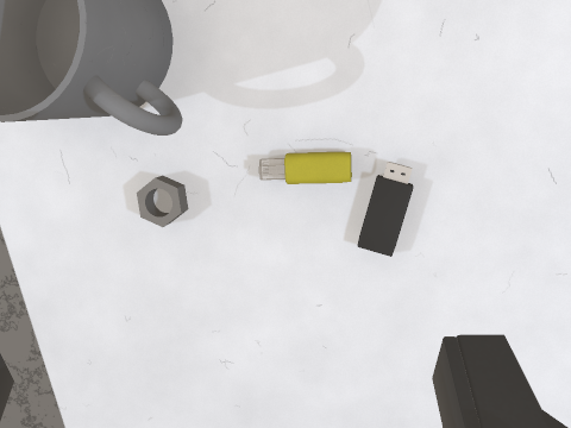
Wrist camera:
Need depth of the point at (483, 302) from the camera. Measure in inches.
It's about 14.3 inches away.

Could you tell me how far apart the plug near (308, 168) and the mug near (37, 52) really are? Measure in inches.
Somewhere around 7.0 inches.

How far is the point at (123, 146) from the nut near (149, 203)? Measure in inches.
Best guess: 1.5 inches.

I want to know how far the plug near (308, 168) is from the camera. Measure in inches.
13.9 inches.

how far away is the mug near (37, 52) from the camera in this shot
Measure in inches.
14.8 inches or so.

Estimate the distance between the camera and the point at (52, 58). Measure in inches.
Around 14.8 inches.

